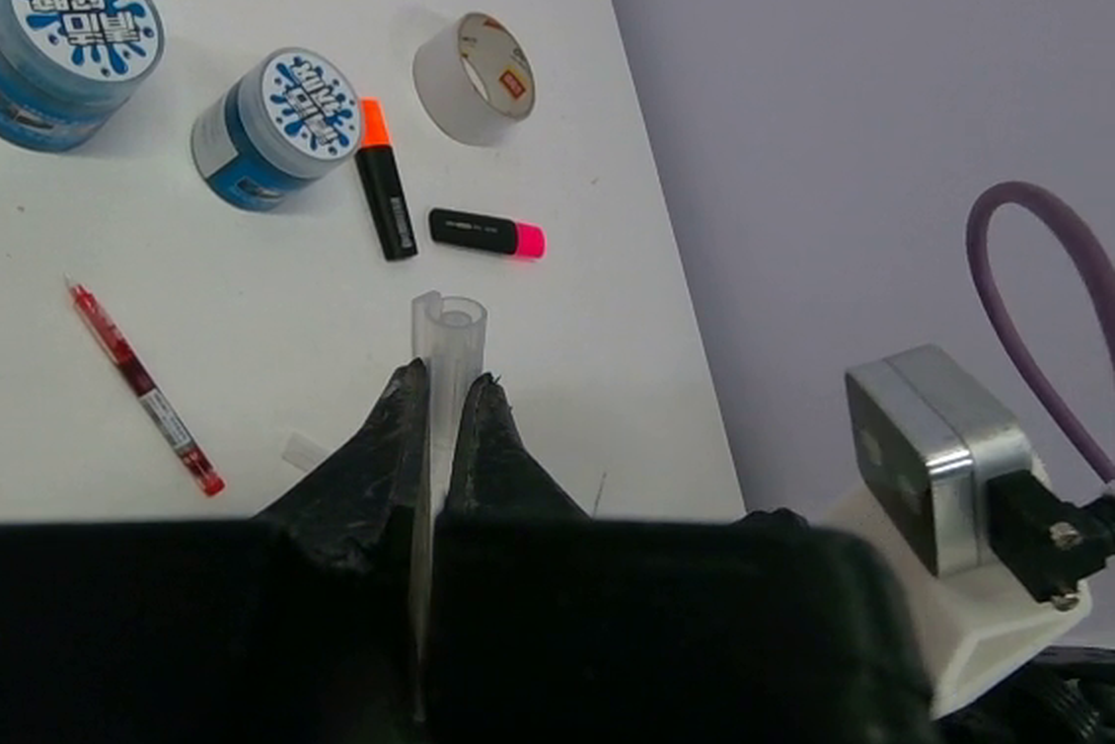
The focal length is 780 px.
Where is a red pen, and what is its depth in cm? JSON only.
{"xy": [95, 316], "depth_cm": 34.9}
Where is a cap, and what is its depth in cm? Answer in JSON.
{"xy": [379, 125], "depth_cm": 50.1}
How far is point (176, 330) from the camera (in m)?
0.380
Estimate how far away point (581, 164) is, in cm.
69.3
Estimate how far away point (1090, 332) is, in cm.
60.1
